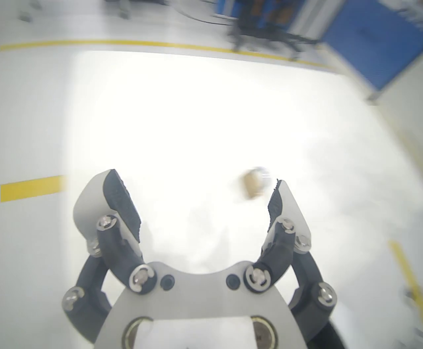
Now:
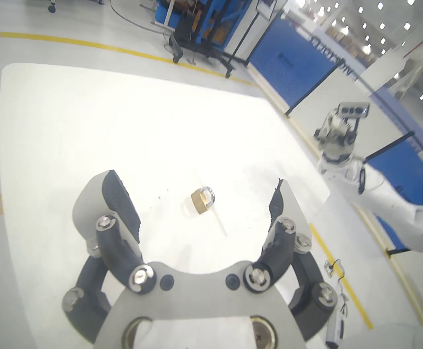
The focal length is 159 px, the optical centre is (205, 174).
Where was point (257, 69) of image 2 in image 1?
[334, 48]
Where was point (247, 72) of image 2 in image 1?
[318, 53]
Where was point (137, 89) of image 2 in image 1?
[192, 68]
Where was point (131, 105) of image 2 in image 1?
[185, 83]
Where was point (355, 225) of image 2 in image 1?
out of view
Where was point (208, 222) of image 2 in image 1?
[260, 210]
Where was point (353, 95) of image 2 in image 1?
out of view
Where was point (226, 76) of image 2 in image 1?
[292, 60]
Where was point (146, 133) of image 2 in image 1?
[198, 110]
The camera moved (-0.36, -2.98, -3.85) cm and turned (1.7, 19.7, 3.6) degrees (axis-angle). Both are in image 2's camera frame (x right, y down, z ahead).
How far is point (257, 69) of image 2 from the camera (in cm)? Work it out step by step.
In image 1: (334, 48)
Lens distortion: too large to triangulate
Depth by eye ≈ 324.4 cm
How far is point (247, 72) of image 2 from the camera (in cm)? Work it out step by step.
In image 1: (318, 53)
Lens distortion: too large to triangulate
Depth by eye ≈ 333.6 cm
